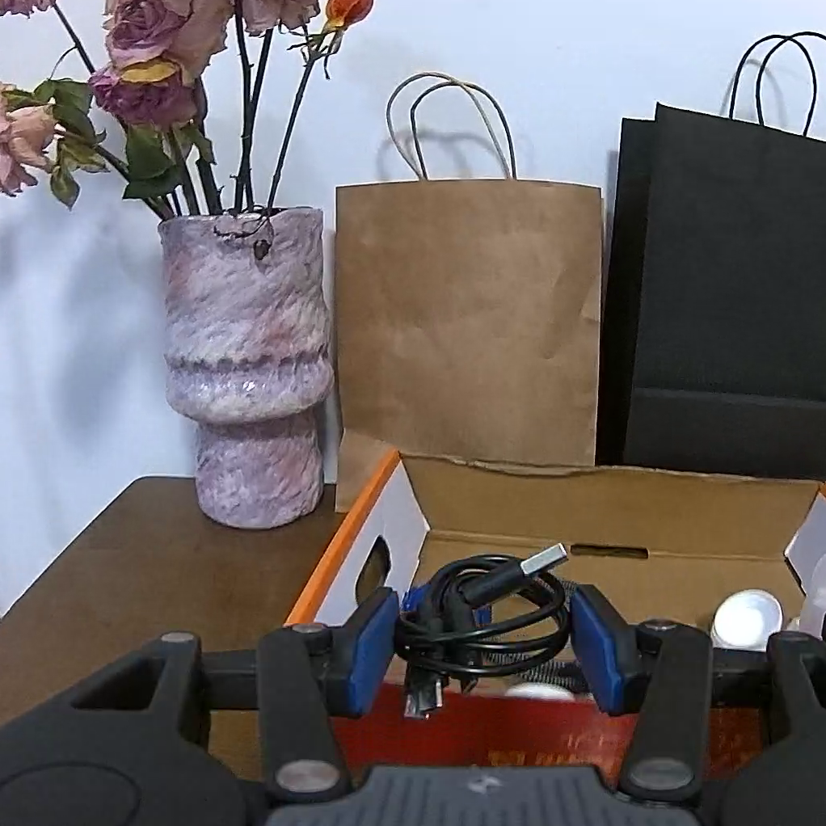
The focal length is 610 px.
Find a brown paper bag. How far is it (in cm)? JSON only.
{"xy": [469, 285], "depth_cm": 43.9}
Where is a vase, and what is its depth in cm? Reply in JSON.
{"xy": [249, 365], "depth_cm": 39.4}
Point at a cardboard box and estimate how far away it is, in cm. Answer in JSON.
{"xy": [667, 545], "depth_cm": 44.6}
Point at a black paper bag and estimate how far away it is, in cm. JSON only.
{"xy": [770, 271], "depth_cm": 38.8}
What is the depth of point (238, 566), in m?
0.406
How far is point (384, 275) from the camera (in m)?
0.448
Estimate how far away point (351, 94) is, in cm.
43.5
